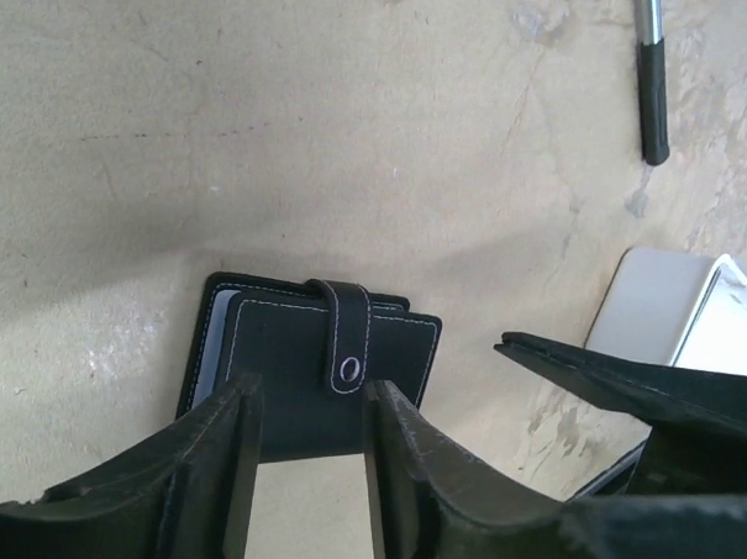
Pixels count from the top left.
Give the distance from the end effector fingertips to the black card holder at (322, 336). Roughly is fine. Write numbers in words. -> Six centimetres.
